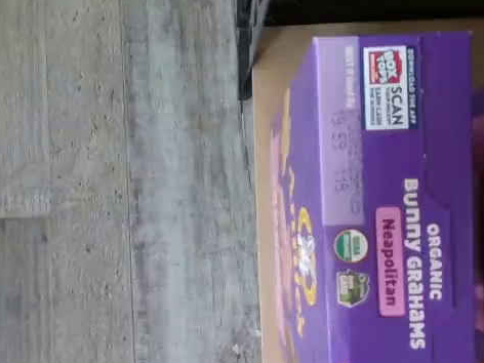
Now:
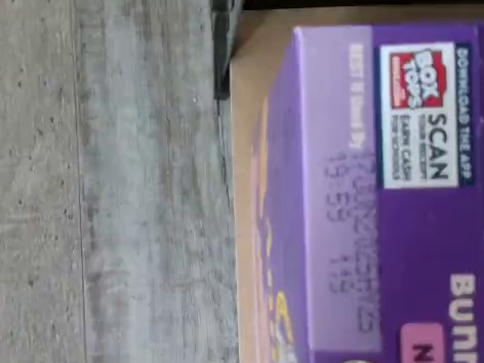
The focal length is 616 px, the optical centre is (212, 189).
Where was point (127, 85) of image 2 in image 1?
[166, 88]
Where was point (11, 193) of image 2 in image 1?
[72, 177]
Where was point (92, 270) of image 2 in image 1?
[138, 240]
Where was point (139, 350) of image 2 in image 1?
[177, 306]
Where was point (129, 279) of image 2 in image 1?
[168, 248]
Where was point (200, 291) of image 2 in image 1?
[226, 258]
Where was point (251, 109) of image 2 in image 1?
[270, 104]
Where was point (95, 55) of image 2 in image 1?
[140, 64]
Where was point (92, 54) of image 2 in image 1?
[138, 63]
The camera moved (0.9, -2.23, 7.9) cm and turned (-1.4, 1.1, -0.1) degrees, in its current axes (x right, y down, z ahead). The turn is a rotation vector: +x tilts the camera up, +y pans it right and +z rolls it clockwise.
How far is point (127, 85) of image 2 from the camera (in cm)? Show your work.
In image 1: (166, 88)
Lens distortion: small
With the camera's turn undone = (166, 88) rotated by (1.4, -1.1, 0.1) degrees = (154, 72)
Shift in x = 154 - 127 = 27 px
Pixels from centre = 154 - 212 = -58 px
Depth = (focal length * move right - pixels from centre * move ahead) / shift = (616 * 0.9 - (-58) * 7.9) / 27 = (554.4 - (-458.2)) / 27 = 1012.6 / 27 = 37.5 cm
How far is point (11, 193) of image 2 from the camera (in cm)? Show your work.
In image 1: (72, 177)
Lens distortion: small
With the camera's turn undone = (72, 177) rotated by (1.4, -1.1, 0.1) degrees = (59, 162)
Shift in x = 59 - 11 = 48 px
Pixels from centre = 59 - 212 = -153 px
Depth = (focal length * move right - pixels from centre * move ahead) / shift = (616 * 0.9 - (-153) * 7.9) / 48 = (554.4 - (-1208.7)) / 48 = 1763.1 / 48 = 36.7 cm
